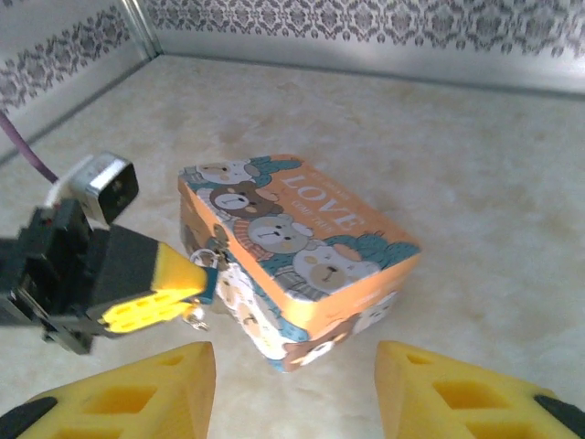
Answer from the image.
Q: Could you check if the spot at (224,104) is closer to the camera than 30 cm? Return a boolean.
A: false
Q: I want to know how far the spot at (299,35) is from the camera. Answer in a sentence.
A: That's 63.1 cm.
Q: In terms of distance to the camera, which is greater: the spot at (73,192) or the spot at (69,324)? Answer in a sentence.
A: I think the spot at (73,192).
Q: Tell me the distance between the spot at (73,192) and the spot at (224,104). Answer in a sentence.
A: It comes to 38.9 cm.
